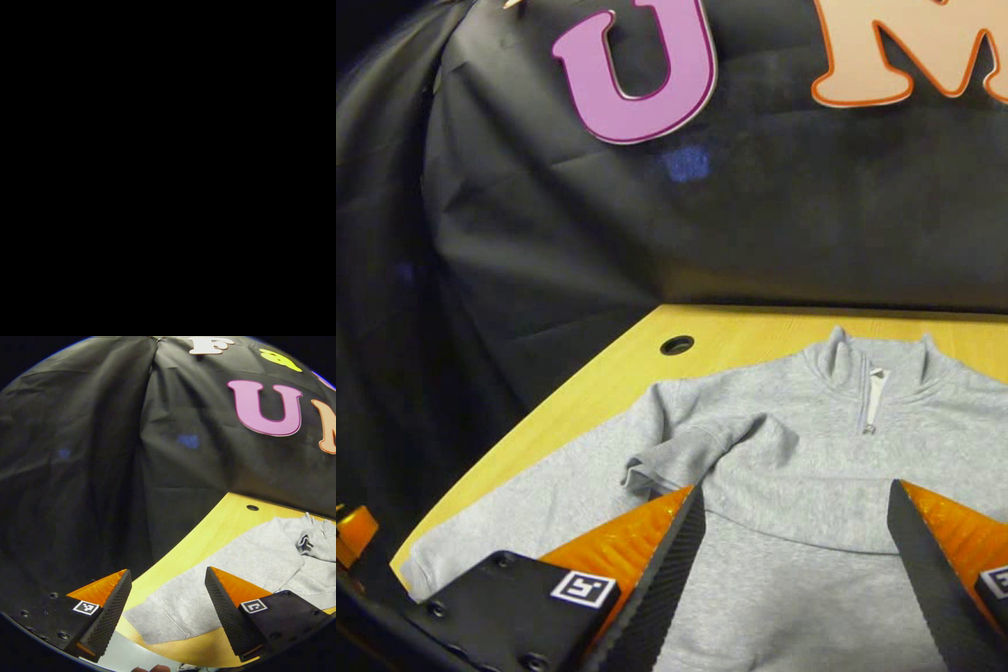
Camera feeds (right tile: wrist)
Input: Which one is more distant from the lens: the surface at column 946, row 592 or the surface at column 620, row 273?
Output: surface at column 620, row 273
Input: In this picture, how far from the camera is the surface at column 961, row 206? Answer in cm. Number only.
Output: 31.8
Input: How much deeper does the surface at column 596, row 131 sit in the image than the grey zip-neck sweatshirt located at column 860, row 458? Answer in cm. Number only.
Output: 21.1
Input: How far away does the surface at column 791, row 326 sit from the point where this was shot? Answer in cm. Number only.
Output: 51.5
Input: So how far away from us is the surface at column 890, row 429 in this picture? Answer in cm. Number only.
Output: 26.6
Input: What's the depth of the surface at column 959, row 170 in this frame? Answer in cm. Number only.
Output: 29.7
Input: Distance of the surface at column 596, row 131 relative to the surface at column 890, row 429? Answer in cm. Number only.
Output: 57.0
